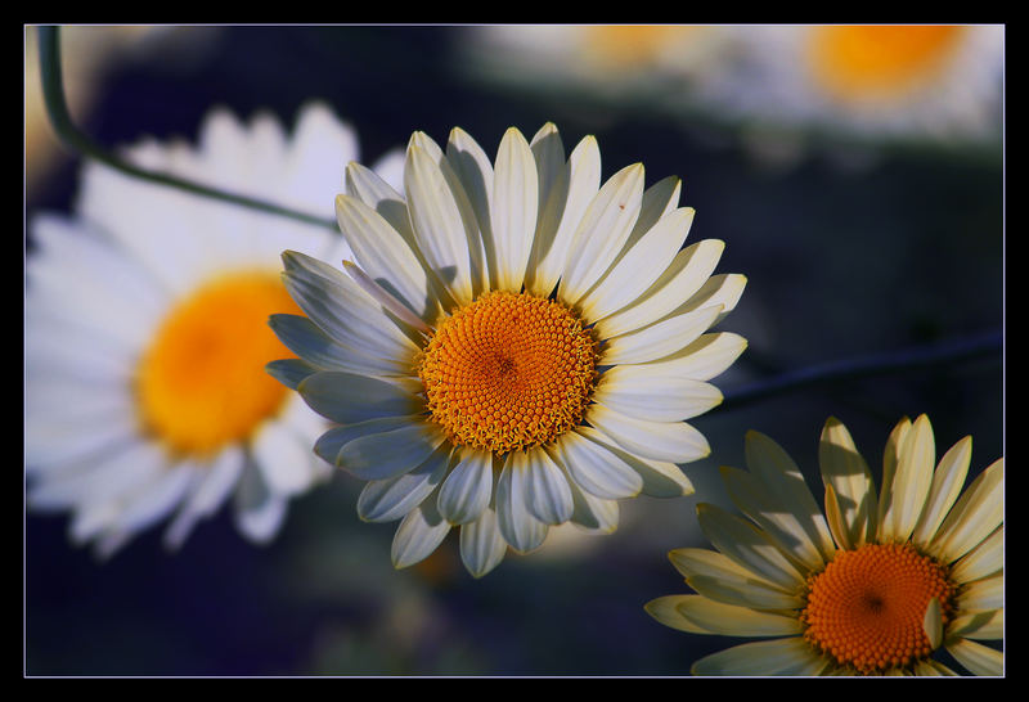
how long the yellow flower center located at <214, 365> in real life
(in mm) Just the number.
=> 20
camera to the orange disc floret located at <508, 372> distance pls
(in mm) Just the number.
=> 109
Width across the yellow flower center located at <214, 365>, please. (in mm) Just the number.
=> 14
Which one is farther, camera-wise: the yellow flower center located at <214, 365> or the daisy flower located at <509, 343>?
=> yellow flower center
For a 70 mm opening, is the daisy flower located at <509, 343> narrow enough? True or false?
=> True.
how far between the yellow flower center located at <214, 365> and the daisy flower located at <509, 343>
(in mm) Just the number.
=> 38
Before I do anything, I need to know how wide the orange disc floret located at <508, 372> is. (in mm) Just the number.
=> 14
